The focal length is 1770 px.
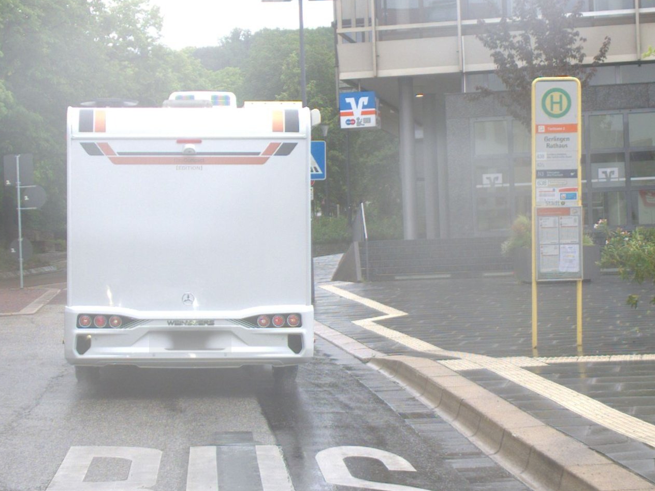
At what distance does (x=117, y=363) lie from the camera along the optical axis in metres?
15.5

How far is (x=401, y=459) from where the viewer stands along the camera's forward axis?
12103 millimetres

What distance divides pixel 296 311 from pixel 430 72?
120ft

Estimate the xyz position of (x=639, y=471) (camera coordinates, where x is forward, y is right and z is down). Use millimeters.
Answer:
(9908, 1729, 1248)

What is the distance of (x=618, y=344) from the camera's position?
20.2 m

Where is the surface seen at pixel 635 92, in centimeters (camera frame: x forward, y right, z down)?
(4648, 799, -396)

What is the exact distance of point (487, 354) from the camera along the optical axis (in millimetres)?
19303

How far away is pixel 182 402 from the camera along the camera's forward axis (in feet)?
51.0

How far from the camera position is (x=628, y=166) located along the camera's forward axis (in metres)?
46.5

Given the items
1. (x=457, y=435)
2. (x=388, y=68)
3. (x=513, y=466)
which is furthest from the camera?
(x=388, y=68)

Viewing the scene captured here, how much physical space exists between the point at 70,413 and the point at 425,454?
3.72 meters

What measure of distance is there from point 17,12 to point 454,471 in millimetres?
44241

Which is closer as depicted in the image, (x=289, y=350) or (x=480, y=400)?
(x=480, y=400)

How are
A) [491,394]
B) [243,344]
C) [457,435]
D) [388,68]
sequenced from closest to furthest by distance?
[457,435] → [491,394] → [243,344] → [388,68]

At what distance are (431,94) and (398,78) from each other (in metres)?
2.06

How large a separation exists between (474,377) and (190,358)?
2632 mm

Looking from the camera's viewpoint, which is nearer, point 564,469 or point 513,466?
point 564,469

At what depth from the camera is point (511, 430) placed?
1246 cm

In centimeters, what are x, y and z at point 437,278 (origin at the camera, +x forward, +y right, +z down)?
(4024, 248, 75)

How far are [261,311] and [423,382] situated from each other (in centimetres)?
223

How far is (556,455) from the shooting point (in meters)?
10.9

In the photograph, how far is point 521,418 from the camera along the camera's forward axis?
42.4 feet

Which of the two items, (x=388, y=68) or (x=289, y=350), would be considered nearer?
(x=289, y=350)
